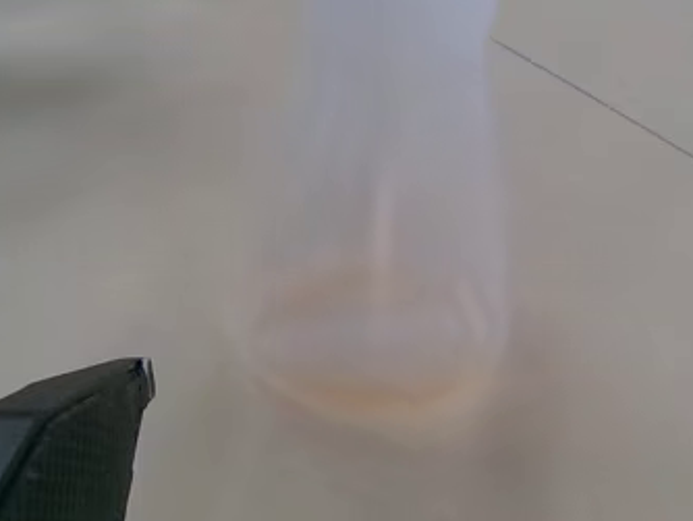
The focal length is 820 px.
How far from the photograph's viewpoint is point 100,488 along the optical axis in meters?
0.083

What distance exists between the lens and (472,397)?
9.81 inches

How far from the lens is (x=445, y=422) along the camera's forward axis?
240 mm

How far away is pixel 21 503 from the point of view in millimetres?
67
